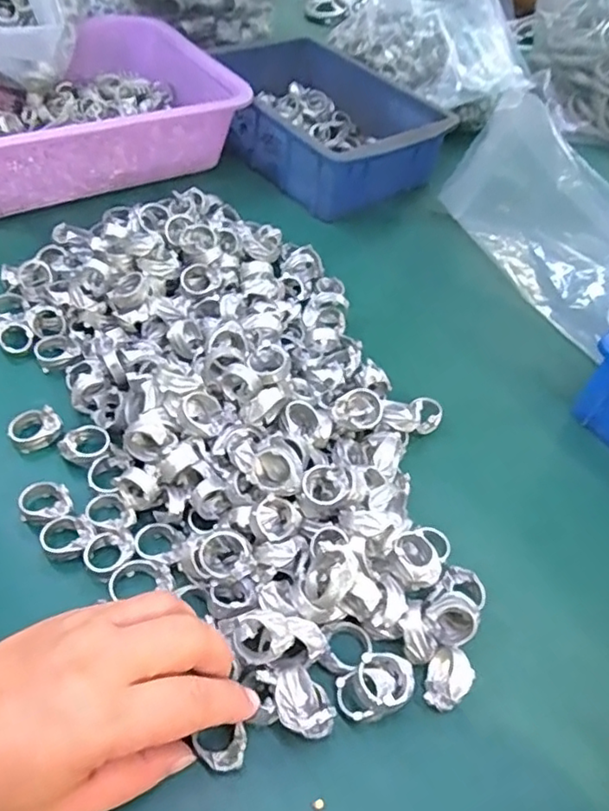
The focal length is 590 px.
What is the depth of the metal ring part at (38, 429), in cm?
36.3
